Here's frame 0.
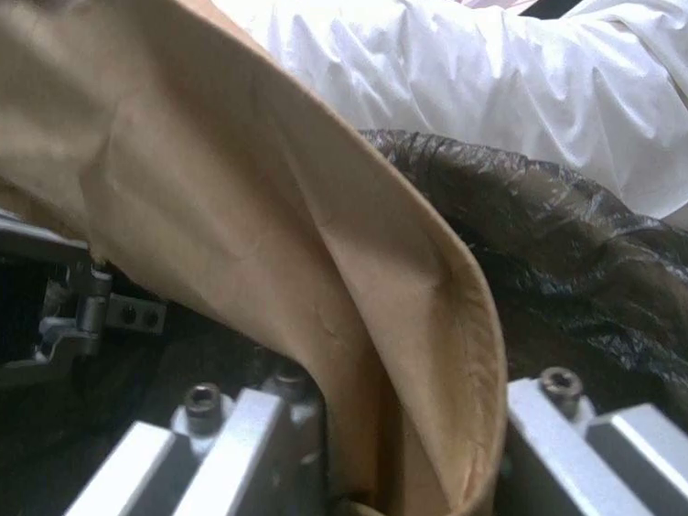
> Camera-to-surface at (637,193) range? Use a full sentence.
Looking through the camera, the surface at (637,193) is about 57.7cm away.
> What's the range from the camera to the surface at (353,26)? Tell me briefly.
From the lens, the surface at (353,26) is about 44.7cm away.
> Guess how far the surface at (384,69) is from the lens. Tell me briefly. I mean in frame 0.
The depth of the surface at (384,69) is 46.4cm.
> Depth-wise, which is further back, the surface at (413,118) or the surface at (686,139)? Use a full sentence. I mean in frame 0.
Checking the surface at (413,118) against the surface at (686,139), the farther from the camera turns out to be the surface at (686,139).
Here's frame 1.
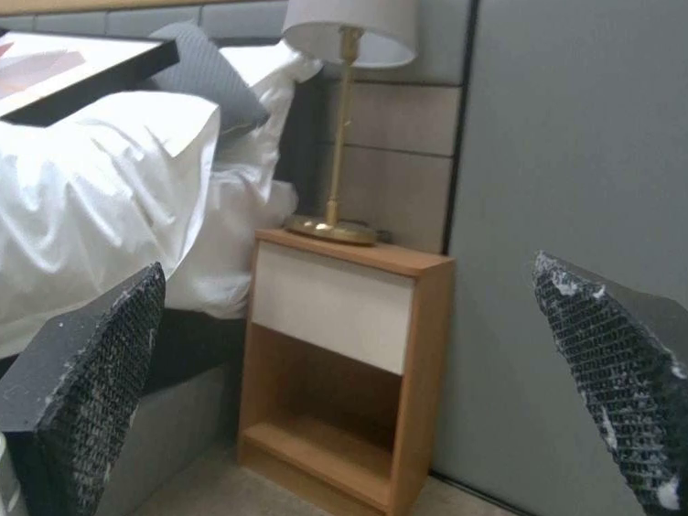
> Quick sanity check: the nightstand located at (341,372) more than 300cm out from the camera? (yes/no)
No
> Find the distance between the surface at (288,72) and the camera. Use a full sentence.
The camera sees the surface at (288,72) at a depth of 114.7cm.
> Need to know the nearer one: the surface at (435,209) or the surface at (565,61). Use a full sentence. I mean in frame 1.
From the camera's viewpoint, the closer of the surface at (435,209) and the surface at (565,61) is the surface at (565,61).
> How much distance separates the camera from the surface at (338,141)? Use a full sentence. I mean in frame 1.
In camera coordinates, the surface at (338,141) has a depth of 110.4cm.
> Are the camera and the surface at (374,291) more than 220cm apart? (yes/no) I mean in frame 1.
No
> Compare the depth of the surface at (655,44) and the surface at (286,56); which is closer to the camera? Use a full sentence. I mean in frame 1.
Between the surface at (655,44) and the surface at (286,56), the one closer to the camera is the surface at (655,44).
